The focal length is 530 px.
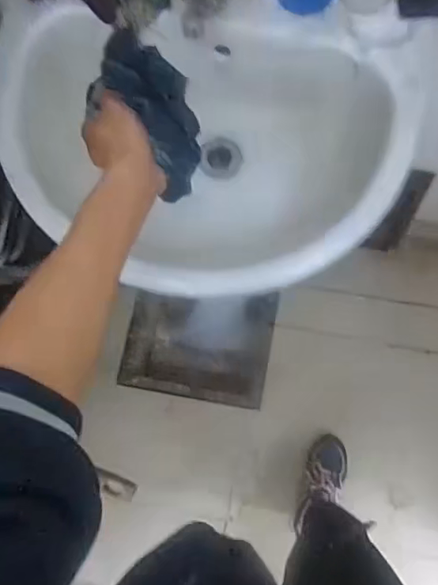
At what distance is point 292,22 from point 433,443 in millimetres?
1027

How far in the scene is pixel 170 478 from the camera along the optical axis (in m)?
1.23

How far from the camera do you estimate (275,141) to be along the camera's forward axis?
78.8 centimetres

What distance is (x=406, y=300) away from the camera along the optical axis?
1.34 meters

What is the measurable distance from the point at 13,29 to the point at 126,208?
0.39 metres

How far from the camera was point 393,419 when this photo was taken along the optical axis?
1.32 m

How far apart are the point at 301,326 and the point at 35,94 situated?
88.6 cm

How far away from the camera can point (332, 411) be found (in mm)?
1347

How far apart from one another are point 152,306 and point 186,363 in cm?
19.7

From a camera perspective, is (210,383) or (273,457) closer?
(273,457)

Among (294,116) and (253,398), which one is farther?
(253,398)

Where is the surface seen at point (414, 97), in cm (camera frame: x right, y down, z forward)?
(22.3, -21.9, 59.8)

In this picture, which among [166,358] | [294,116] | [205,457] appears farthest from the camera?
[166,358]

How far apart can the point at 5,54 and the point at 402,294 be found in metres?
1.03

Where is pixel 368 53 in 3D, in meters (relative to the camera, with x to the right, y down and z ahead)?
(0.178, -0.279, 0.630)

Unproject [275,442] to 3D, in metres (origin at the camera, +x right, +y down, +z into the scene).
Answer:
(0.146, 0.382, 1.325)

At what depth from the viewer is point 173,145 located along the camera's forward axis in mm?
471

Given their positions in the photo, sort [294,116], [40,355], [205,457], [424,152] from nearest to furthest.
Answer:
[40,355] → [294,116] → [424,152] → [205,457]

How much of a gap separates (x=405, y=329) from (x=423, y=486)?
39.6 cm

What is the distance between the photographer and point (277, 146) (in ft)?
2.60

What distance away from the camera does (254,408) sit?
4.381 feet

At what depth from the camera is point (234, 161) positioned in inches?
31.95

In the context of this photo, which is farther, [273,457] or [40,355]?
[273,457]
